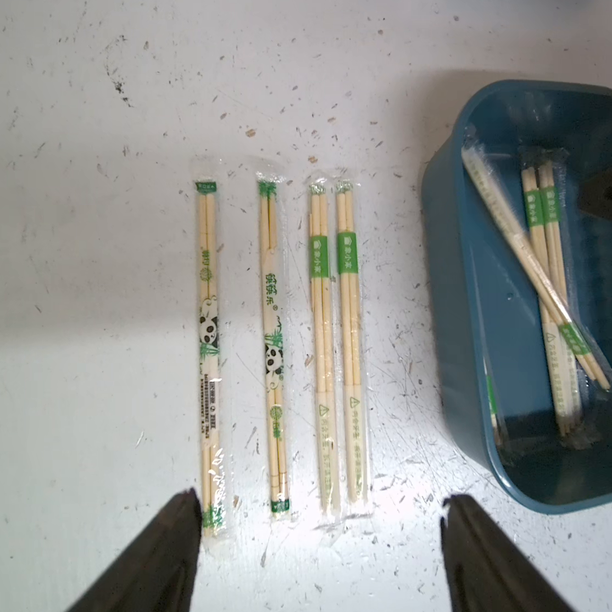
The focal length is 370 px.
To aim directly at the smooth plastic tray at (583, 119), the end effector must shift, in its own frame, up.
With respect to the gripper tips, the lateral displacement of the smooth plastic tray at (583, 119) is 7.4 inches right.
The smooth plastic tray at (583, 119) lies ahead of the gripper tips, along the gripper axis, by 9.2 inches.
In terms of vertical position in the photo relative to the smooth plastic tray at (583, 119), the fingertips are further down.
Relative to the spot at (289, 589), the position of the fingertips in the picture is higher.
